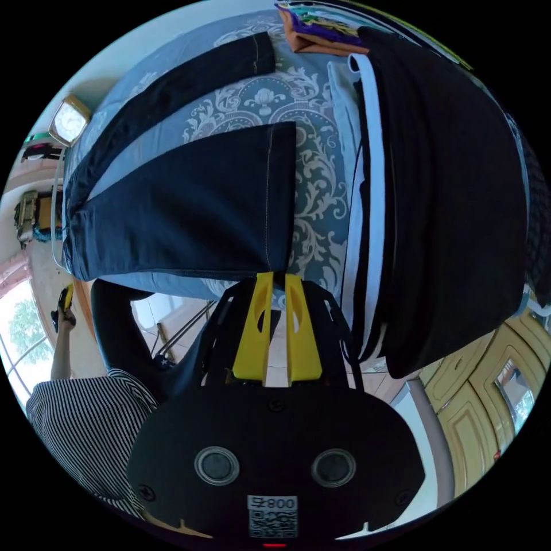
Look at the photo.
Operator: the camera and the point at (163, 233) less than 40 centimetres apart? (yes/no)
Robot: yes
Operator: How much farther into the scene does the point at (144, 322) lie than the point at (212, 287)? (in centimetres) Digits only.
Robot: 122.6
Operator: How do the point at (405, 309) and the point at (328, 212) compare, which is closer to the camera?
Robot: point at (405, 309)
Operator: is the point at (406, 293) nearer to camera compared to the point at (160, 180)
(yes/no)
Robot: yes
Operator: What's the distance between the point at (163, 233) and the point at (328, 212)? (in centimetres) Digits only.
Robot: 31.3
Operator: Estimate the distance that separates the point at (144, 322) and the point at (212, 287). (in centimetres) Digits only.
Robot: 201.5
